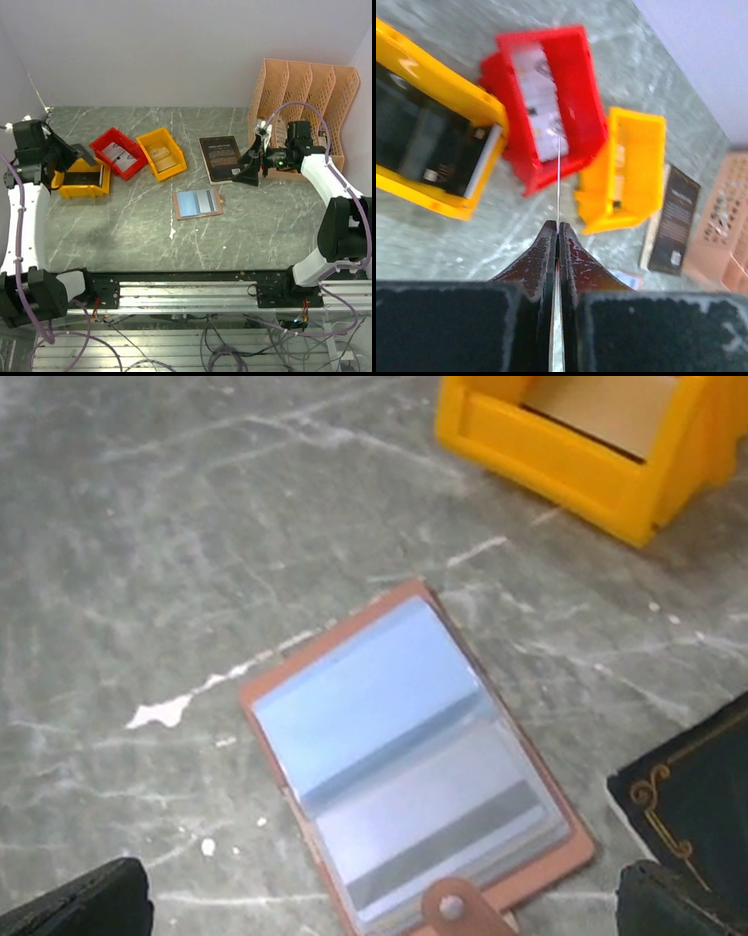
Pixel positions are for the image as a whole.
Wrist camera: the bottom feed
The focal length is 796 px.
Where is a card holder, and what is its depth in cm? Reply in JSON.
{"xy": [469, 924], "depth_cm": 28.8}
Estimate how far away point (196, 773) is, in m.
0.386
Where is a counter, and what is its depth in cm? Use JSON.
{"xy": [115, 542], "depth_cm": 46.2}
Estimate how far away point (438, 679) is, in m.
0.350
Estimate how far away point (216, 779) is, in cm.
38.1
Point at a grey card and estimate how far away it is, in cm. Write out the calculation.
Pixel: (428, 833)
Endpoints: (336, 882), (533, 770)
Apparent size = sqrt((533 - 336)**2 + (882 - 770)**2) = 227 px
Physical size ~ 9.3 cm
Depth = focal length * physical size / apparent size = 796 * 9.3 / 227 = 32.6 cm
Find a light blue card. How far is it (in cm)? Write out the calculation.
Pixel: (367, 713)
Endpoints: (276, 754), (460, 647)
Apparent size = sqrt((460 - 276)**2 + (754 - 647)**2) = 213 px
Physical size ~ 9.6 cm
Depth = focal length * physical size / apparent size = 796 * 9.6 / 213 = 35.9 cm
